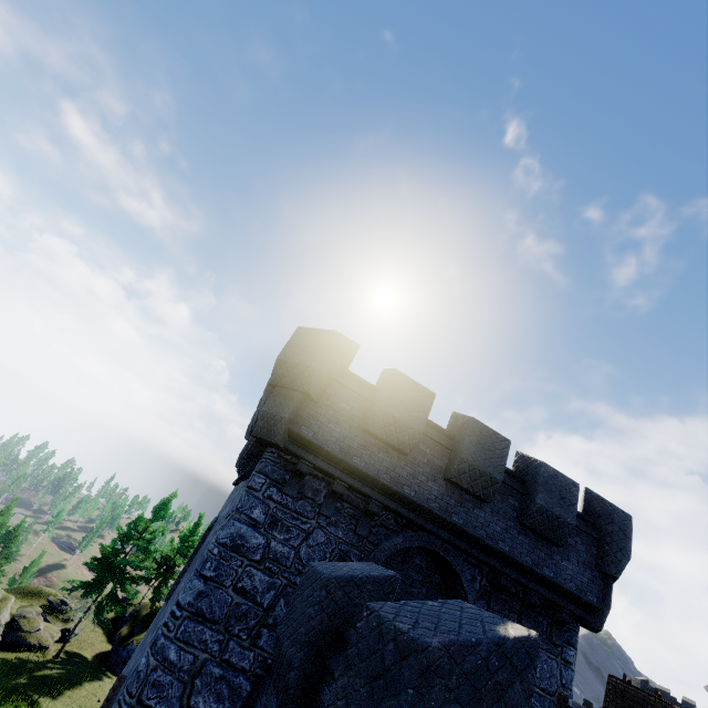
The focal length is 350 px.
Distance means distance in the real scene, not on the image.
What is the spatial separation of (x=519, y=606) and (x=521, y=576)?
0.85 metres

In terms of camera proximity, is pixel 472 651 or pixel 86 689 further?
pixel 86 689

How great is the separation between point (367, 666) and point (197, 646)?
5.28 m

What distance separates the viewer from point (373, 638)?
3.65 meters

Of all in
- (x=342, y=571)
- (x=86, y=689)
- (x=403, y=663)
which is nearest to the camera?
(x=403, y=663)

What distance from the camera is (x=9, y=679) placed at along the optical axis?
20.4 m

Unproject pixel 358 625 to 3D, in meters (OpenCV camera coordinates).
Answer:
(0.06, 3.09, 4.03)

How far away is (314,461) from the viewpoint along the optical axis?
8414 millimetres

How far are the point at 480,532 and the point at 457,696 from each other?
683 cm

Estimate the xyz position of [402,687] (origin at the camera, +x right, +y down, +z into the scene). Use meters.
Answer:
(0.40, 2.77, 2.94)

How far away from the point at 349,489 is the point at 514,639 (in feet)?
19.1

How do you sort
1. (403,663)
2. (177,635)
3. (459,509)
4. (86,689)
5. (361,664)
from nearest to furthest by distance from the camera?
(403,663), (361,664), (177,635), (459,509), (86,689)

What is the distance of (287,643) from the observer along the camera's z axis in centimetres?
554

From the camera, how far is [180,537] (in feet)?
119

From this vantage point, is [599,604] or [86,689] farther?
[86,689]

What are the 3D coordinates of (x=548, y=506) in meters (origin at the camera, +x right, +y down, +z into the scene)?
(5.22, 4.09, 9.52)

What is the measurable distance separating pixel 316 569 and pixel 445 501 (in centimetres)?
416

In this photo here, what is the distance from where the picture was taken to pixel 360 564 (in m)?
6.80

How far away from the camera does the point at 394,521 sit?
29.4ft

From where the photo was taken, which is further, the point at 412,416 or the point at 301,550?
the point at 412,416

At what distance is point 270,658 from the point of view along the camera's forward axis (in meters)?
7.15

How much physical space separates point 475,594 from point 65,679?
2944cm

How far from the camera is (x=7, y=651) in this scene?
78.9ft
